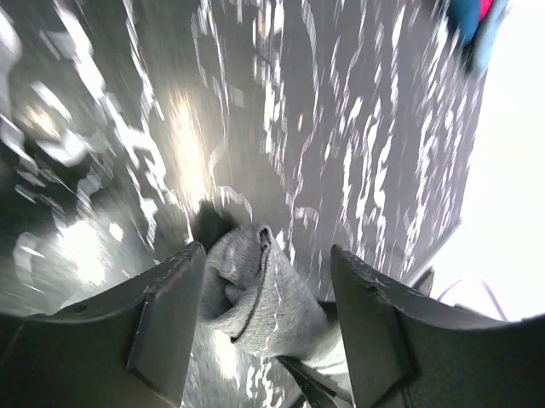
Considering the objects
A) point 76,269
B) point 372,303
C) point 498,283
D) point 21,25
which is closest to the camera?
point 372,303

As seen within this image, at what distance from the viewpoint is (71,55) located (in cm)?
14.0

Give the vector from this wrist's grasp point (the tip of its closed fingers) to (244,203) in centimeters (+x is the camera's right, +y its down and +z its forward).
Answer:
(-1.9, -2.2, 8.8)

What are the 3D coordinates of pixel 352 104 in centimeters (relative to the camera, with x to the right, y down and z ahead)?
(7.3, -9.5, 30.6)

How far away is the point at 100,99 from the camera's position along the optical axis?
15.2cm

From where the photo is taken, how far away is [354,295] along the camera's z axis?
0.104 metres

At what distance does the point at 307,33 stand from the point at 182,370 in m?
0.228

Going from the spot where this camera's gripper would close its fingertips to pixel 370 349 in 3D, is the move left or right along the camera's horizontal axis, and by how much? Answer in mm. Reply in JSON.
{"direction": "right", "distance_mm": 28}

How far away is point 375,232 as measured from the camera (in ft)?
1.369

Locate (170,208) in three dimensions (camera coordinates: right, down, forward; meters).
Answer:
(-0.060, 0.001, 0.194)

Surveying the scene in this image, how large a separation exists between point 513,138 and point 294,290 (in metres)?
0.632

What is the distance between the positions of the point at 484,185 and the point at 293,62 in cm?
64.9

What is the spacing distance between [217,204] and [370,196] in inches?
8.57

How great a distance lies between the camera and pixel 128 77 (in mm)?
159

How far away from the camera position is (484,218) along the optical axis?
29.07 inches

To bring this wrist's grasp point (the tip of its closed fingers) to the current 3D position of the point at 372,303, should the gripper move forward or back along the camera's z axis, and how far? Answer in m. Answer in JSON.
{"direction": "back", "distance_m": 0.063}

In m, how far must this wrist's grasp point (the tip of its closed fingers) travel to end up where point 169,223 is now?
0.076

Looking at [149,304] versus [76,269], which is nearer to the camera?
[149,304]

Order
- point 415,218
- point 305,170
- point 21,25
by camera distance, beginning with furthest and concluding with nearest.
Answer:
point 415,218, point 305,170, point 21,25

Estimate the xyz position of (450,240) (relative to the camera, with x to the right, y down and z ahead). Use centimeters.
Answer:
(38.1, 7.2, 71.3)

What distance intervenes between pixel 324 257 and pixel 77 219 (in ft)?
0.774

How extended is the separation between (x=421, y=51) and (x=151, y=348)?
42.3cm

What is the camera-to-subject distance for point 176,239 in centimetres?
20.3

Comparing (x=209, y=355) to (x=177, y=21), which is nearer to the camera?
(x=177, y=21)

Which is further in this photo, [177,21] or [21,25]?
[177,21]

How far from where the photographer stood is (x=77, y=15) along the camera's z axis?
13.8 centimetres

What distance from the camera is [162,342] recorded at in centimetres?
9.2
